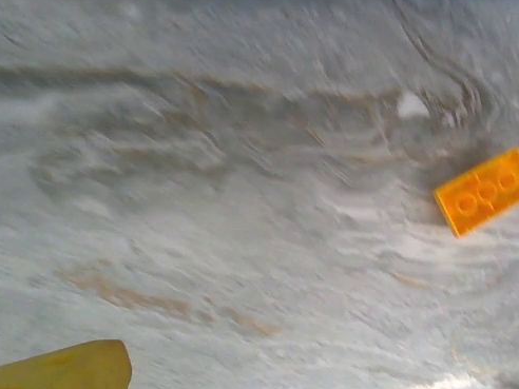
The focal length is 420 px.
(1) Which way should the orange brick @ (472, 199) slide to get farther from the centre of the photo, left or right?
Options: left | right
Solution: right
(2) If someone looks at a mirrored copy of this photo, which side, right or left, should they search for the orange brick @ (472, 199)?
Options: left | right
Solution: left
